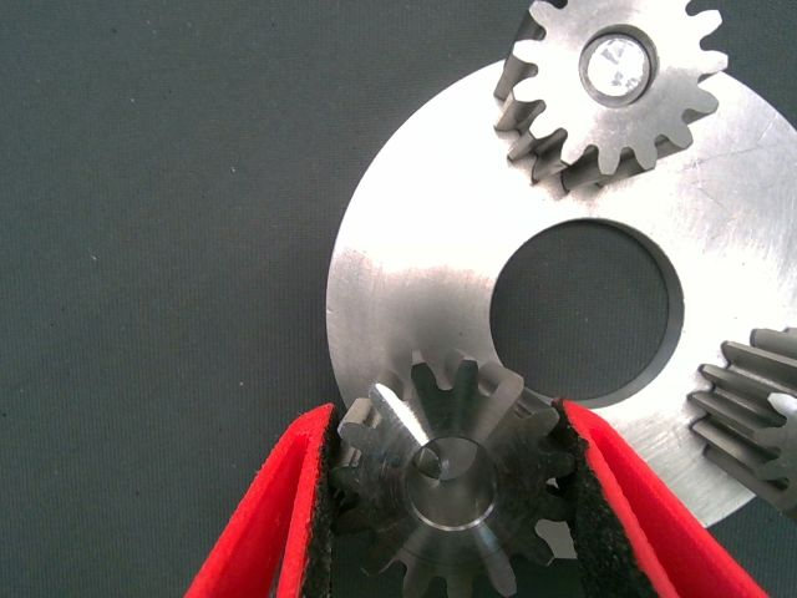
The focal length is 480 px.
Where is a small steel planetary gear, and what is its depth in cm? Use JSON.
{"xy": [599, 86], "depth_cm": 9.4}
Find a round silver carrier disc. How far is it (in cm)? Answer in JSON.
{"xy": [441, 212], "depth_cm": 12.3}
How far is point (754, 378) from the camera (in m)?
0.11
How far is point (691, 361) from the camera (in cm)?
12.6
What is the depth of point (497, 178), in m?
0.12
